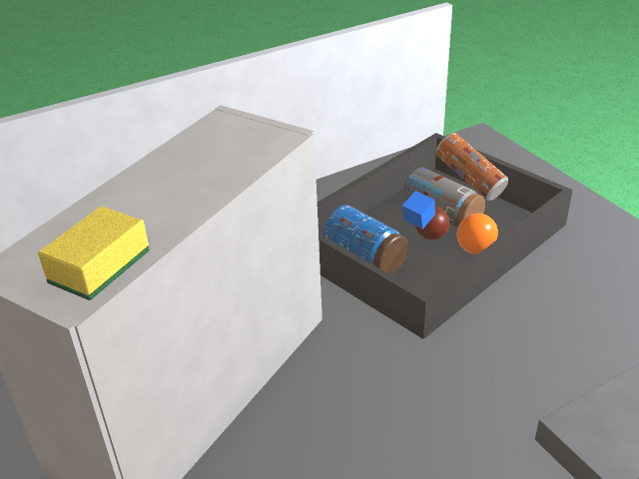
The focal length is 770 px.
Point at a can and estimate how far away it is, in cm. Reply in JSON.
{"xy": [471, 166], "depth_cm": 134.3}
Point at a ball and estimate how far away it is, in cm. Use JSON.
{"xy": [435, 226], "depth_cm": 131.2}
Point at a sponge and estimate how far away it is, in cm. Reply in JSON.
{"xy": [94, 252], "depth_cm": 74.8}
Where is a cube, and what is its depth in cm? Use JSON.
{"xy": [418, 210], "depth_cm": 127.6}
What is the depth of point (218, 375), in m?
0.978
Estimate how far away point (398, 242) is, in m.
1.246
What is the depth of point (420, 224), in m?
1.290
